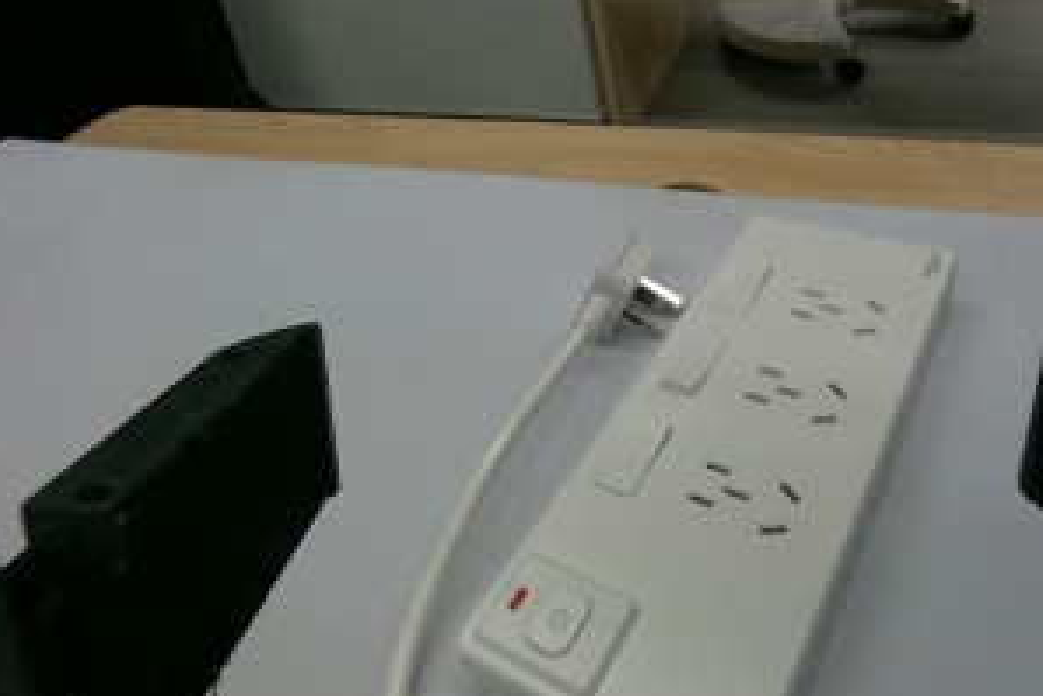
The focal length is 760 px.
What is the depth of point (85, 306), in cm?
40.4
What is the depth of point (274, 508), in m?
0.079
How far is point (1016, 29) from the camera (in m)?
1.861
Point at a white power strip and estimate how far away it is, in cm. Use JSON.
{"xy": [652, 617], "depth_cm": 20.4}
